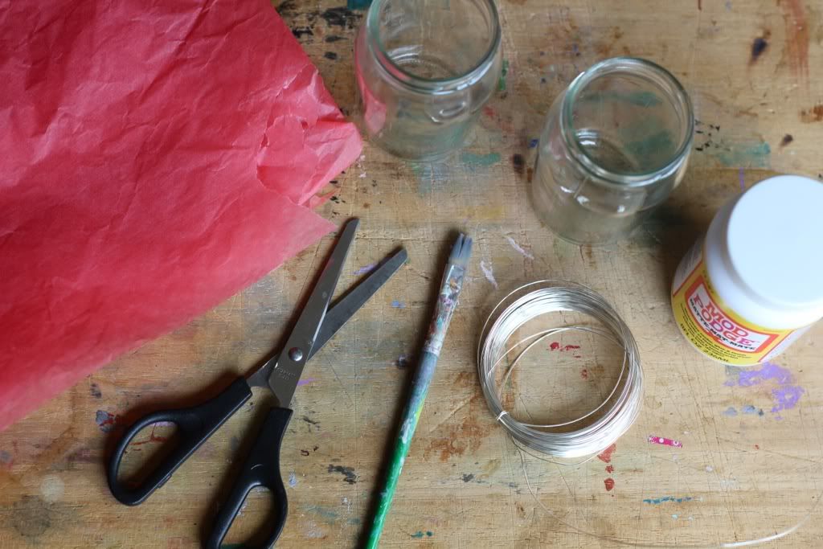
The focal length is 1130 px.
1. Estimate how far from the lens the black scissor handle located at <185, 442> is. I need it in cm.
55.9 cm
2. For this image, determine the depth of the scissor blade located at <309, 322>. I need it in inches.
22.8 in
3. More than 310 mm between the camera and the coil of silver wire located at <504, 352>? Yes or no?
Yes
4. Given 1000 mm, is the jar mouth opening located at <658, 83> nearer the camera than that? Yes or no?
Yes
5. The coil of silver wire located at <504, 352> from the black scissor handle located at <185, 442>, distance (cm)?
17.0 cm
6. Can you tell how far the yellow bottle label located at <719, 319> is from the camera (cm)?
55.9 cm
